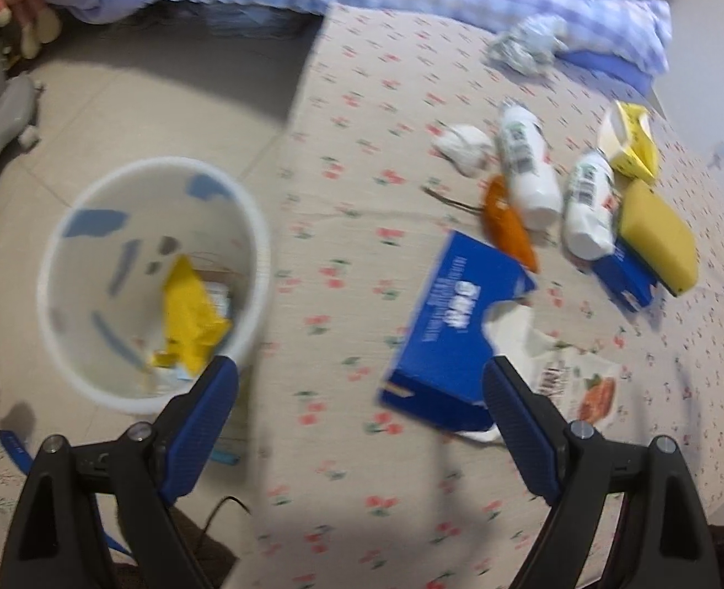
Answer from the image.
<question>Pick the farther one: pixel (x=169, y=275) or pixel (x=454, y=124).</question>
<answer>pixel (x=169, y=275)</answer>
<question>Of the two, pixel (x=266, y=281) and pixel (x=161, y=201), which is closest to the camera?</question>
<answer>pixel (x=266, y=281)</answer>
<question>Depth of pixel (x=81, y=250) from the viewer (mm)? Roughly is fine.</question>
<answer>204</answer>
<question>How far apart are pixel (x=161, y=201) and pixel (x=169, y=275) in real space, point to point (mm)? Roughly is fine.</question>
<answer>112</answer>
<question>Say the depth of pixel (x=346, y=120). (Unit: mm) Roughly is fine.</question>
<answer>238</answer>
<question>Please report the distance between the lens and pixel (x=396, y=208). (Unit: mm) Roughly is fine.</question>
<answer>213</answer>
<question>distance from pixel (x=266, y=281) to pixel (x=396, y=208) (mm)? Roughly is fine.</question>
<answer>94</answer>
